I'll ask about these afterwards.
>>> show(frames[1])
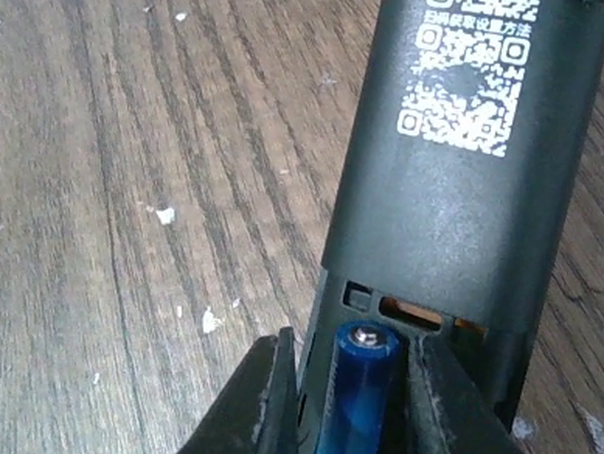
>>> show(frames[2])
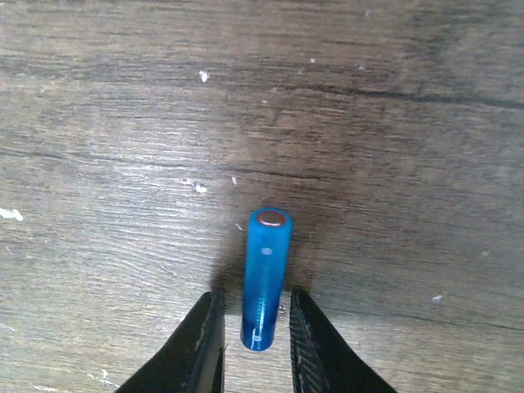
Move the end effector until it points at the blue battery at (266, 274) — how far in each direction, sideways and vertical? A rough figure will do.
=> 0 cm right and 2 cm up in the gripper frame.
